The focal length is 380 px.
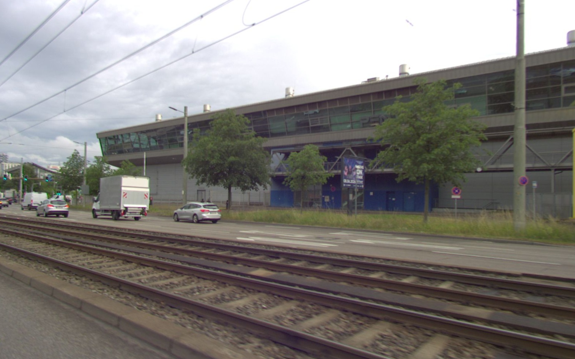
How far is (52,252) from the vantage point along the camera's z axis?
10150 millimetres

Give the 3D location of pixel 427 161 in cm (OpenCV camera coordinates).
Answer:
(788, -99, 2223)

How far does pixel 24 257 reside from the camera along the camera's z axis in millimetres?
8613

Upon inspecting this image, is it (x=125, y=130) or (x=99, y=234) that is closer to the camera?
(x=99, y=234)

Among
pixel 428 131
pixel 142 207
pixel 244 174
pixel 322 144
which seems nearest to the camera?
pixel 428 131

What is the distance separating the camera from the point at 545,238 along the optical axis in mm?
16989

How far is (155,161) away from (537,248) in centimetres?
6997

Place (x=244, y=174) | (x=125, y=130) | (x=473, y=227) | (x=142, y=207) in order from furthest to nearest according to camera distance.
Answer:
(x=125, y=130), (x=244, y=174), (x=142, y=207), (x=473, y=227)

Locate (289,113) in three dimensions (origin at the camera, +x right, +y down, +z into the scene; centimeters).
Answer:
(15, -902, 5380)

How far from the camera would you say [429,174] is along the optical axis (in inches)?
907

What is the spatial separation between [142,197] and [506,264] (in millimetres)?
23613

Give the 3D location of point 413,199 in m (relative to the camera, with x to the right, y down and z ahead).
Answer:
(14.47, 2.26, 45.01)

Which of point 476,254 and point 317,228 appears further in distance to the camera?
point 317,228

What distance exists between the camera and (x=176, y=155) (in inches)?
2704

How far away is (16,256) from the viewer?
8959mm

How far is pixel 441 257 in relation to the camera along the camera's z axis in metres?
10.3

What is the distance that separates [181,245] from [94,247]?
2.63 m

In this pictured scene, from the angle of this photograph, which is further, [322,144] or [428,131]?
[322,144]

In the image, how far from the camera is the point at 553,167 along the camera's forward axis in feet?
115

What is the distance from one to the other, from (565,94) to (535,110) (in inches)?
101

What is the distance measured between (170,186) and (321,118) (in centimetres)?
3862

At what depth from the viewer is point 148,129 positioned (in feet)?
235

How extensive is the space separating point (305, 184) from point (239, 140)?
35.8ft
